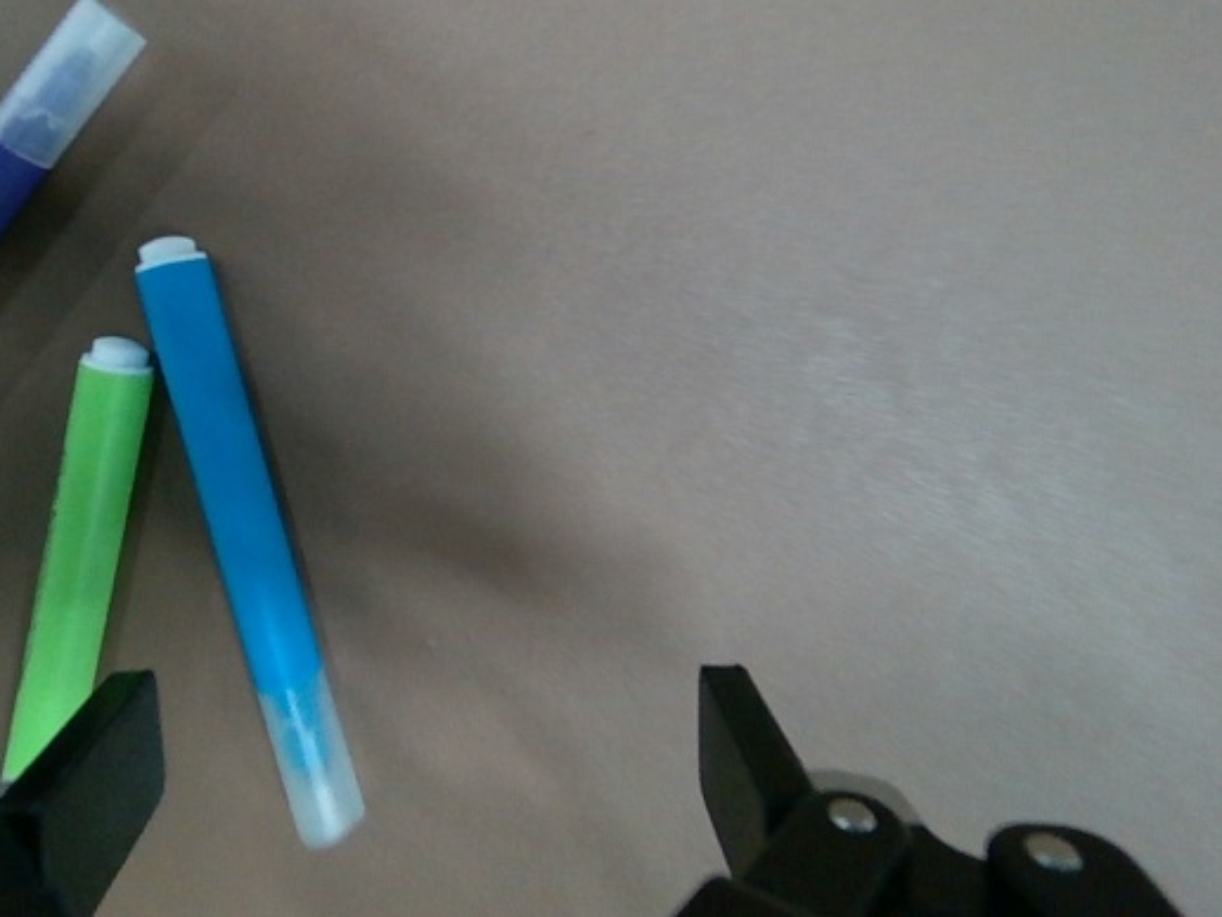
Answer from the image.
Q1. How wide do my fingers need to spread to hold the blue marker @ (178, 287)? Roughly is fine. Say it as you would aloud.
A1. fourteen millimetres

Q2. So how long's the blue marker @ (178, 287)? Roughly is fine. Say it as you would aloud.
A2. one hundred thirty-two millimetres

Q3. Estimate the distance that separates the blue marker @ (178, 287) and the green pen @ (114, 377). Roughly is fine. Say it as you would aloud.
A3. twenty-two millimetres

